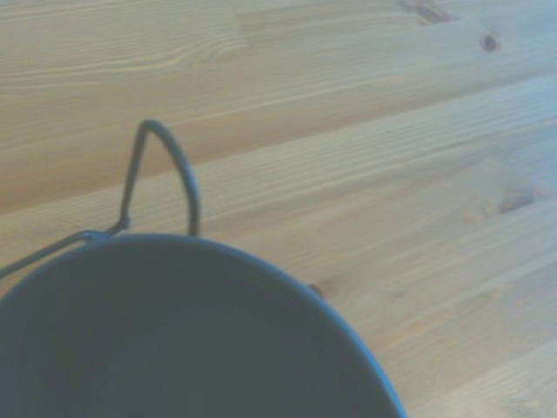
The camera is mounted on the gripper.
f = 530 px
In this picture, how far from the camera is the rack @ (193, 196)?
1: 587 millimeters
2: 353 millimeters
2
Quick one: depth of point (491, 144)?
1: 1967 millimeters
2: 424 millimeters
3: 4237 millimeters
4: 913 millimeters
2
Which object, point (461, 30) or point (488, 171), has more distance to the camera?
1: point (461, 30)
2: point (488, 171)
1
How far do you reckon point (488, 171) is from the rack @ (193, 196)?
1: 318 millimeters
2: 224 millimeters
2
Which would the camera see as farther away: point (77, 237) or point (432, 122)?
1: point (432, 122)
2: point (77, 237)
1
